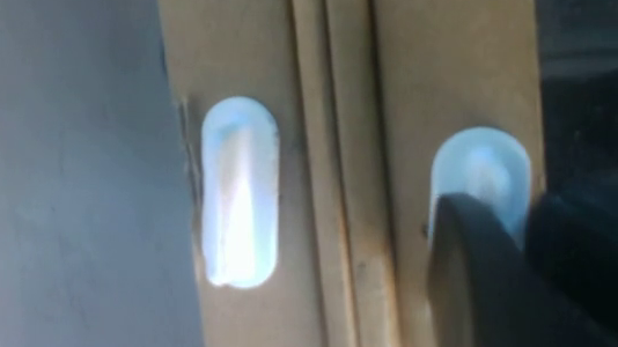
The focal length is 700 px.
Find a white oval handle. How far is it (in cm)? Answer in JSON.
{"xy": [238, 191], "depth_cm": 12.8}
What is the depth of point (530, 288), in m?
0.083
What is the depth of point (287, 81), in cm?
12.4
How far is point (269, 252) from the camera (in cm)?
13.0
